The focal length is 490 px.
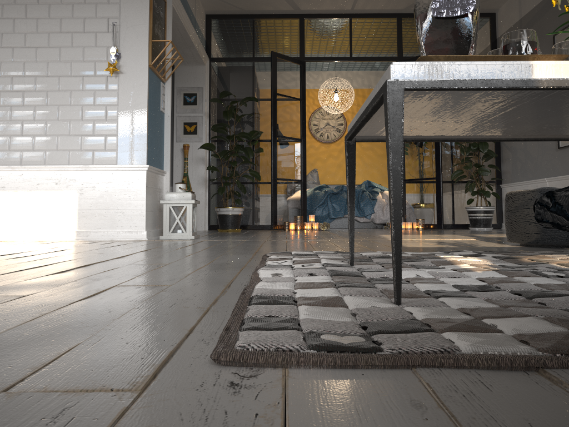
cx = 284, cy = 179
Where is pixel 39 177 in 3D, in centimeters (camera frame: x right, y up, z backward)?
(-195, 2, -392)

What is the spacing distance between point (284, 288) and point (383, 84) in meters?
0.53

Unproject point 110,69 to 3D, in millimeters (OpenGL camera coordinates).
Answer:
(-1377, 874, -3887)

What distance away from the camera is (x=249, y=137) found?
6.28 metres

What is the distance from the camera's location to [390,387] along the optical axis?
55 cm

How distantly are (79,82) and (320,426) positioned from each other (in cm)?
401

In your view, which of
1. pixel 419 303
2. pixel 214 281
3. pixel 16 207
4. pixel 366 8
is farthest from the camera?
pixel 366 8

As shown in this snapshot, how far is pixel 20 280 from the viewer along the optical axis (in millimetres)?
1494

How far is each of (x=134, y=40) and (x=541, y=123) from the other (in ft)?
11.0

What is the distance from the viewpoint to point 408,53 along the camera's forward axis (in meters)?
6.82

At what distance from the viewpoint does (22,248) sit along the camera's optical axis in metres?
2.95

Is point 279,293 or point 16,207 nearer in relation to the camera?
point 279,293

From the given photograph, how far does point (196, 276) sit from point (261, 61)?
5.63 meters

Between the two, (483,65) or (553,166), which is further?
(553,166)

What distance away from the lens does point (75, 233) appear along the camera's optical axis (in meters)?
3.87

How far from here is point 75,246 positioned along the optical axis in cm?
314

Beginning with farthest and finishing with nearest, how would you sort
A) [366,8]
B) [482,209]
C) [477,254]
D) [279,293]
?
1. [366,8]
2. [482,209]
3. [477,254]
4. [279,293]

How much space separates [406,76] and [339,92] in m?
7.74

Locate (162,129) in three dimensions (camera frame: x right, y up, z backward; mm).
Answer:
(-1102, 457, -4441)

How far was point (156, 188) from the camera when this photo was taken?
13.9 feet

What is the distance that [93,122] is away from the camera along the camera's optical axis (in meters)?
3.93

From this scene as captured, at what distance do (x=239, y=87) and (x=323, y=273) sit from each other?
5.66 metres

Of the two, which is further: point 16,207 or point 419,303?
point 16,207
